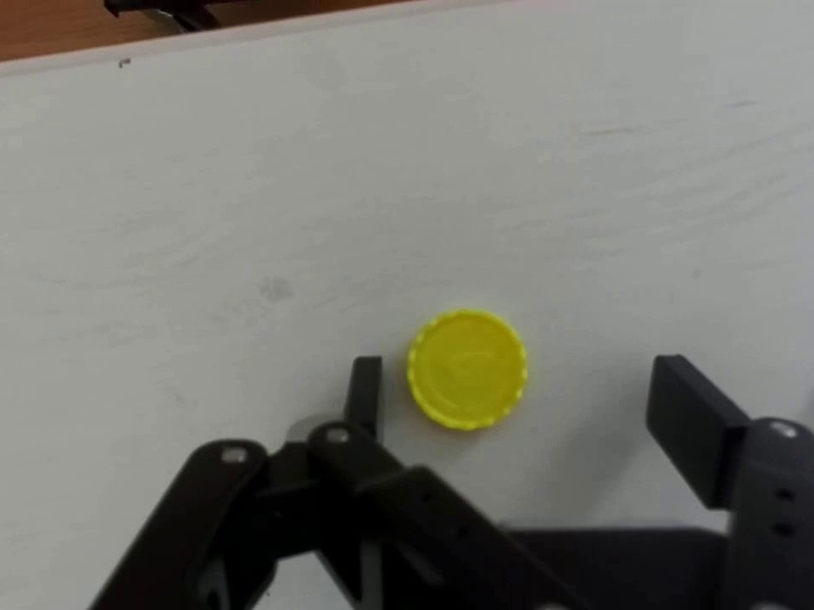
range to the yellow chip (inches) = 6.5
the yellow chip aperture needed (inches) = 1.3
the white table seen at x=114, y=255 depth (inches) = 6.4
